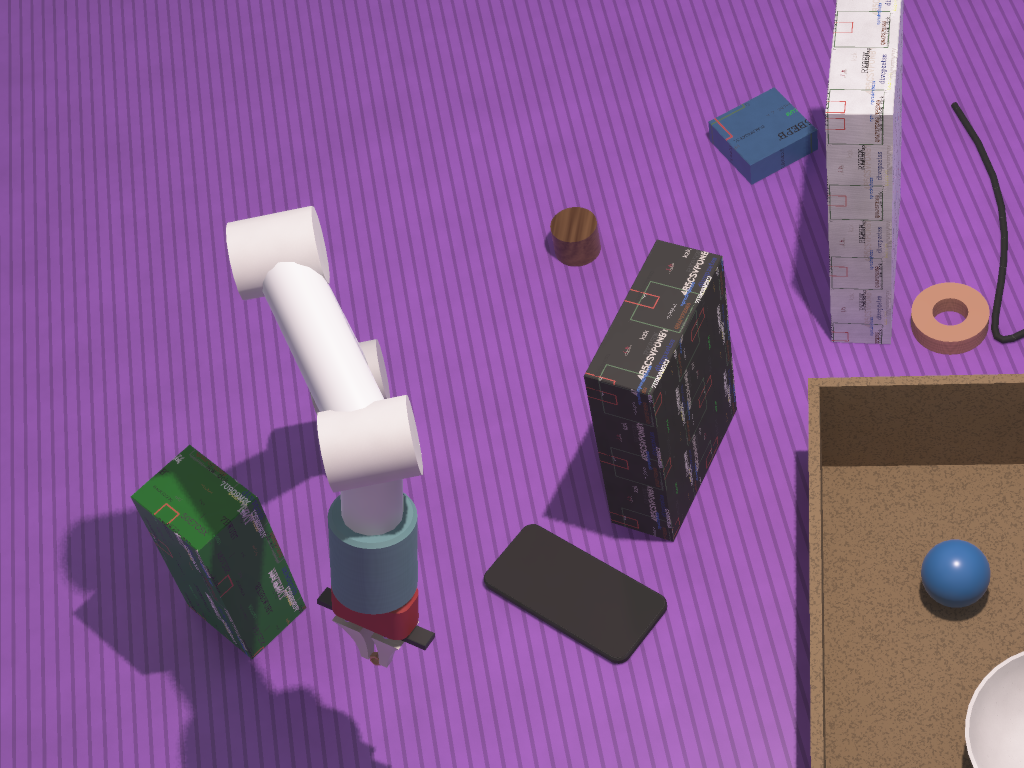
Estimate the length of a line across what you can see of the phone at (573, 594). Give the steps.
True size ≈ 7.3 cm
Opposite edges: (554, 627), (595, 558)
Apparent size = √((595 - 554)² + (627 - 558)²) = 80 px
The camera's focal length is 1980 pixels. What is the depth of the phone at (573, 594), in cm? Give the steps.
Distance = focal length × true size / apparent size = 1980 × 7.3 / 80 = 180.7 cm
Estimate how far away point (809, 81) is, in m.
2.03
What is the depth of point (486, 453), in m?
1.80
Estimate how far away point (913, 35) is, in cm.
204.5
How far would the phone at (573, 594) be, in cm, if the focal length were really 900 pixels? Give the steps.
Distance = focal length × true size / apparent size = 900 × 7.3 / 80 = 82.1 cm
